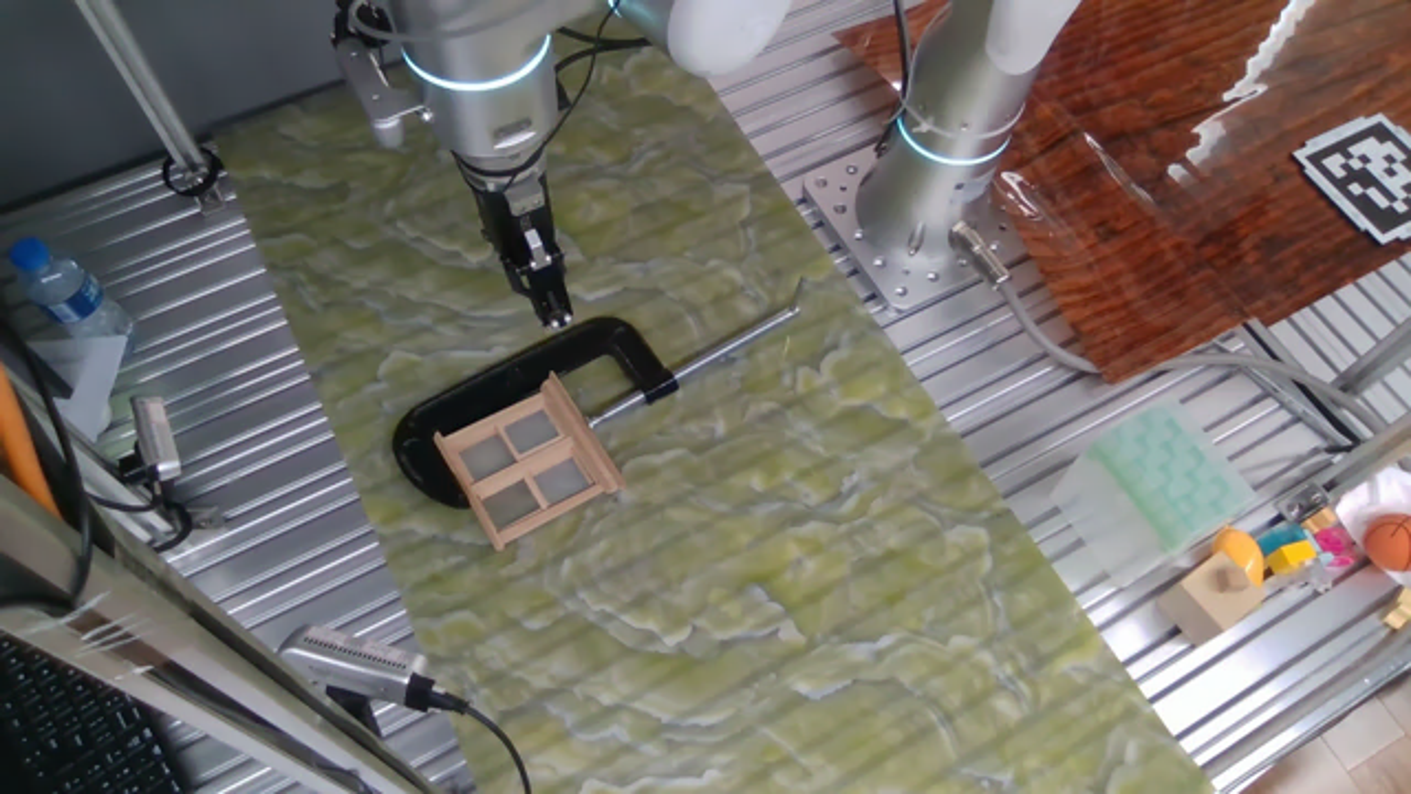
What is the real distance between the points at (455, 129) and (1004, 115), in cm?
58.1
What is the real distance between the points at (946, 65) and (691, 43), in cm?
45.2
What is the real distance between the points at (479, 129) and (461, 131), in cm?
1.4
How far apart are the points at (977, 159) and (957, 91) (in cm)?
10.2
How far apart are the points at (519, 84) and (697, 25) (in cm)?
14.7
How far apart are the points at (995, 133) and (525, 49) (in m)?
0.566
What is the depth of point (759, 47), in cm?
66.7
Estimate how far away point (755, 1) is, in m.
0.625
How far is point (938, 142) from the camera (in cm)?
106.8
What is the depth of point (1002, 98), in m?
1.004
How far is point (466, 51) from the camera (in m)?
0.650
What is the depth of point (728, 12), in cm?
61.6
